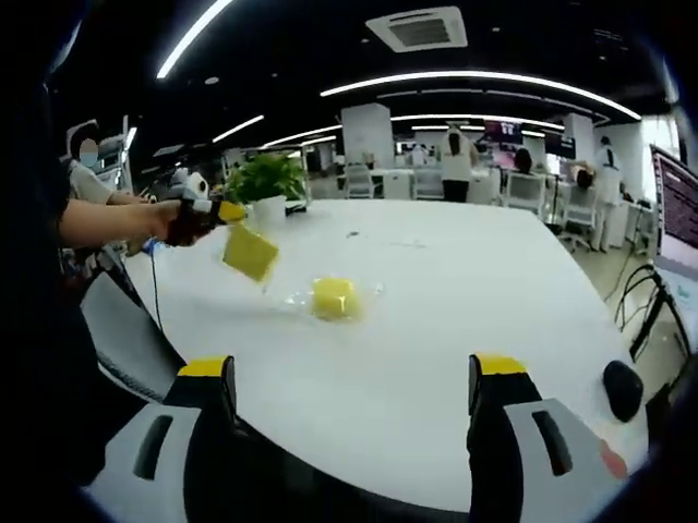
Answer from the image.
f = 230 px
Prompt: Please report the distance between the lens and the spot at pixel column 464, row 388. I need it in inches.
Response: Roughly 8.2 in

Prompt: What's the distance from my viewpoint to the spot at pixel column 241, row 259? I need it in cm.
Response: Roughly 33.6 cm

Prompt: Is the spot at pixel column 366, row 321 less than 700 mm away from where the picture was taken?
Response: Yes

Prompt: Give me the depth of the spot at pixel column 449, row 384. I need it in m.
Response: Roughly 0.218 m

